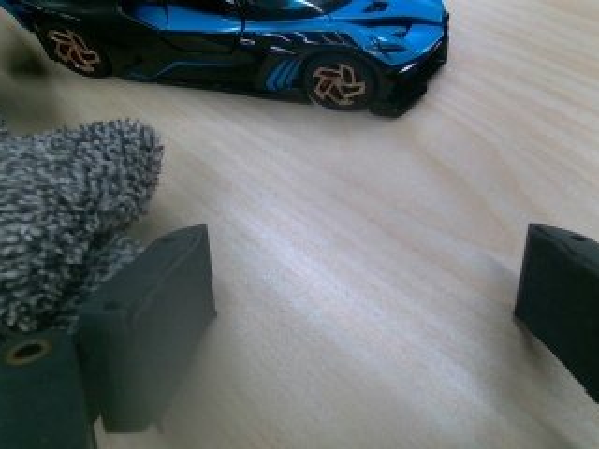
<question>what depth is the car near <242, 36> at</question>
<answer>About 121mm.</answer>
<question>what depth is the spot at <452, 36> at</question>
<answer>About 148mm.</answer>
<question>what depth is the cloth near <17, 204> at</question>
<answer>About 68mm.</answer>
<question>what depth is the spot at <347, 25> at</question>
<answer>About 119mm.</answer>
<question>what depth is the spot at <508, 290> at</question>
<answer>About 99mm.</answer>
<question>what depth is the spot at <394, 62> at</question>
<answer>About 116mm.</answer>
